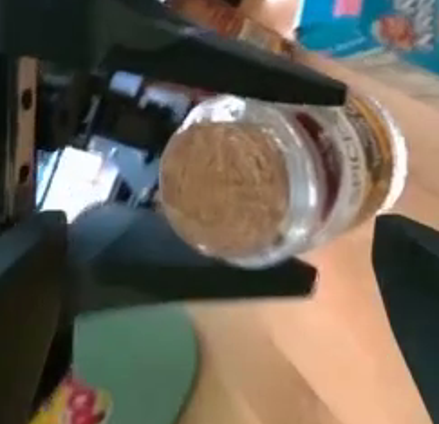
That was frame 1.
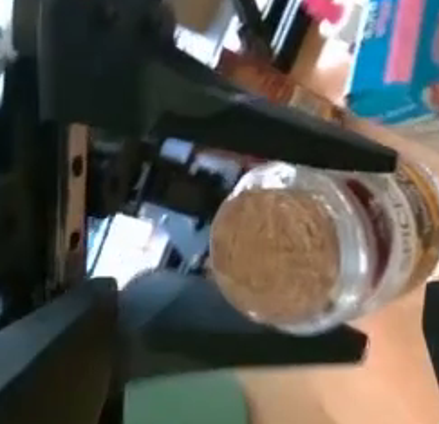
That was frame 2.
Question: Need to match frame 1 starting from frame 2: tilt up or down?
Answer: down

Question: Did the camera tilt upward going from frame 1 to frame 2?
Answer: yes

